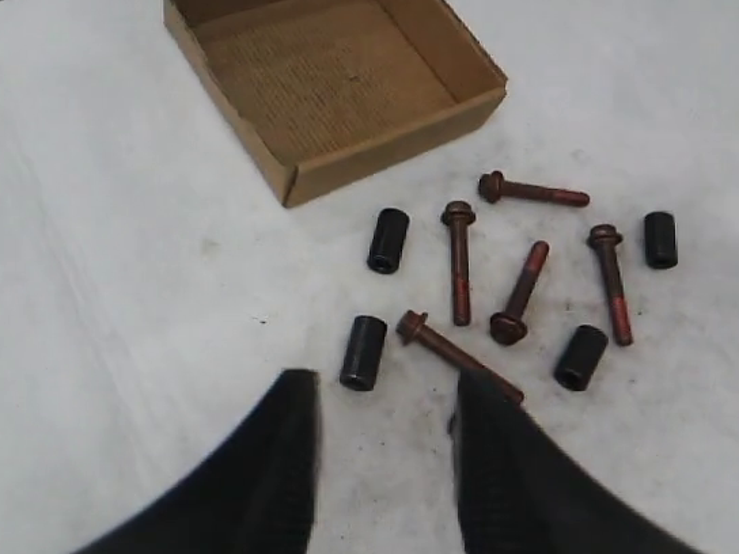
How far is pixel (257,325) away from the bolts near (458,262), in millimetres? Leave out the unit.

115

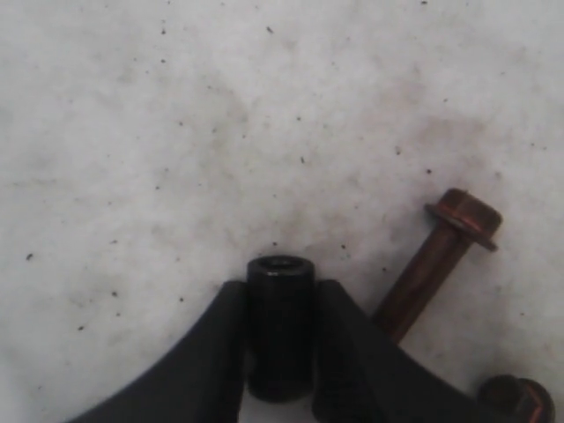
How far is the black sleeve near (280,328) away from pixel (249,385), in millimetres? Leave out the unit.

18

